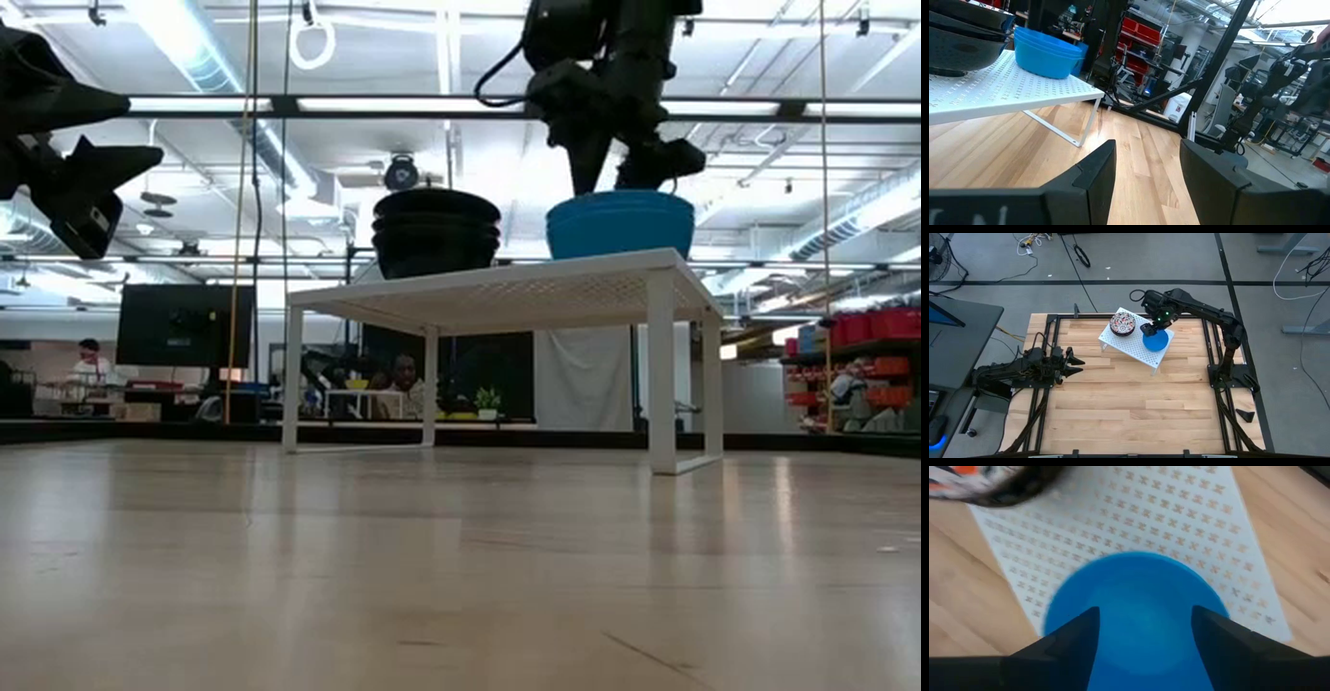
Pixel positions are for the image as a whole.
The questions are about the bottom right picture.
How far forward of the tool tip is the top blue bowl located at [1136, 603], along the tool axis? 45mm more.
